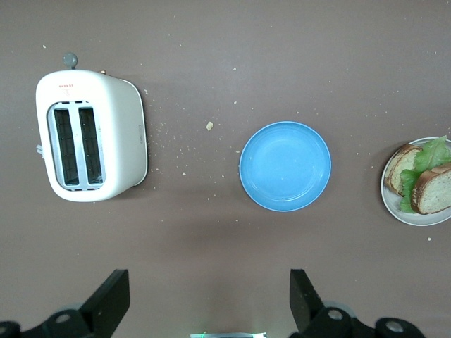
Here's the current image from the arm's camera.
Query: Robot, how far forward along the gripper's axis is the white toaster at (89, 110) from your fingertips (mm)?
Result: ~314 mm
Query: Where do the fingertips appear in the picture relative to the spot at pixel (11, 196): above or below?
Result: below
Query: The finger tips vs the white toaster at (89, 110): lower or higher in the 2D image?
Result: lower
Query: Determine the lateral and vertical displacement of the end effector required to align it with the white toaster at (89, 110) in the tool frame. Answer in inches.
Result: 8.9 in to the left and 5.5 in up
